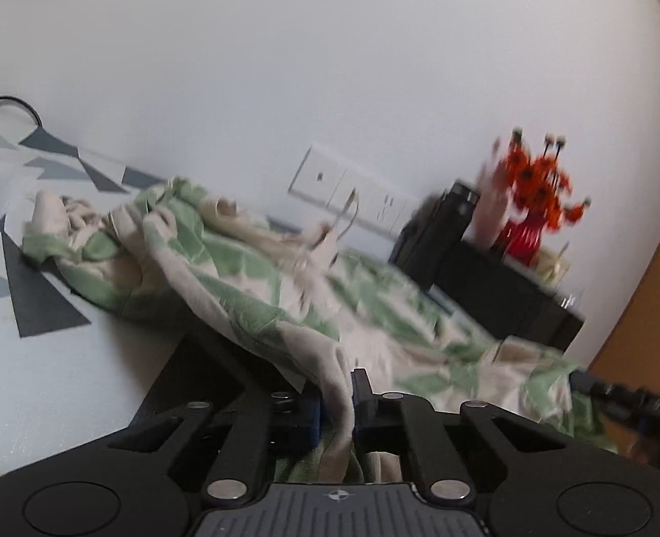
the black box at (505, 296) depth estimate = 736 mm
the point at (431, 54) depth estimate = 675 mm
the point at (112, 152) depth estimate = 534 mm
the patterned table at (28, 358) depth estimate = 150 mm
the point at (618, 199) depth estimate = 1180 mm
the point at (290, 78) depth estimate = 604 mm
